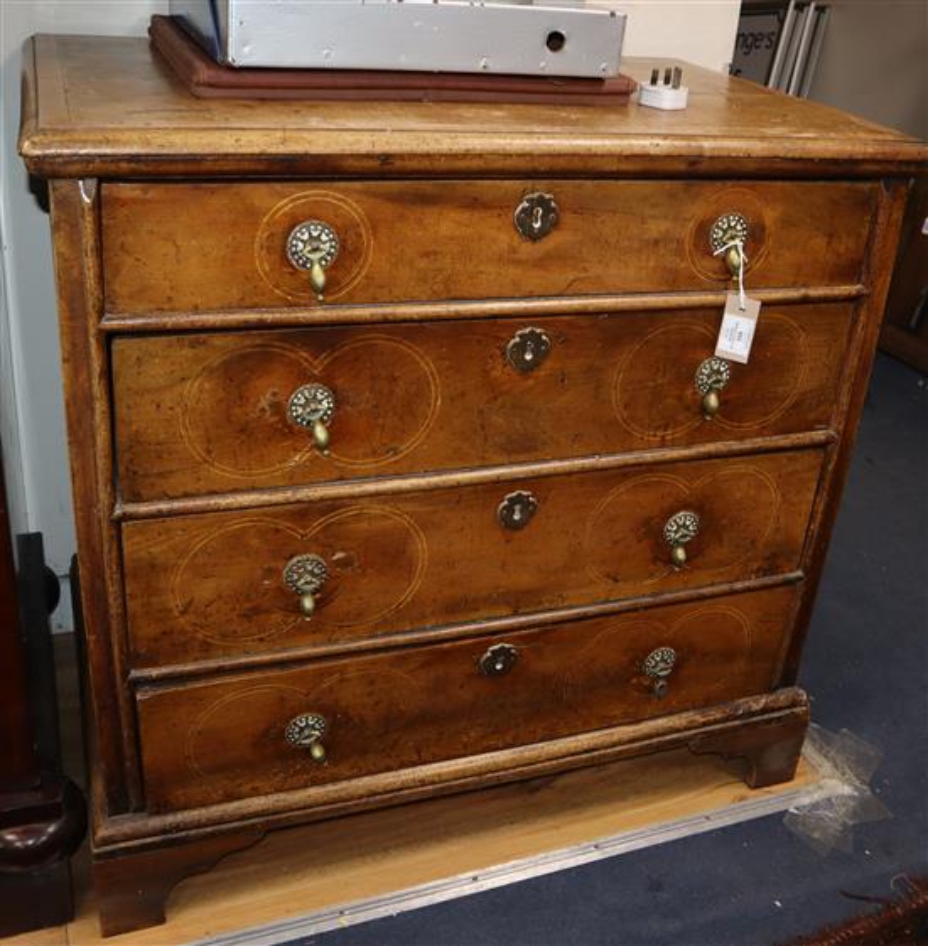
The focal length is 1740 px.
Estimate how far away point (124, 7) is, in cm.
212.9
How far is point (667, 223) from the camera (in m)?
1.843
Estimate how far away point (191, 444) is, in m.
1.780
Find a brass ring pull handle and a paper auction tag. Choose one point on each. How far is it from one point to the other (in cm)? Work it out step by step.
Brass ring pull handle: at (312, 252), depth ≈ 171.6 cm
Paper auction tag: at (738, 327), depth ≈ 192.3 cm
Offset in the image plane ≈ 45.5 cm
Depth offset = 192.3 - 171.6 = 20.7 cm
Distance = sqrt(offset in the image plane^2 + depth offset^2) = sqrt(45.5^2 + 20.7^2) = 50.0 cm
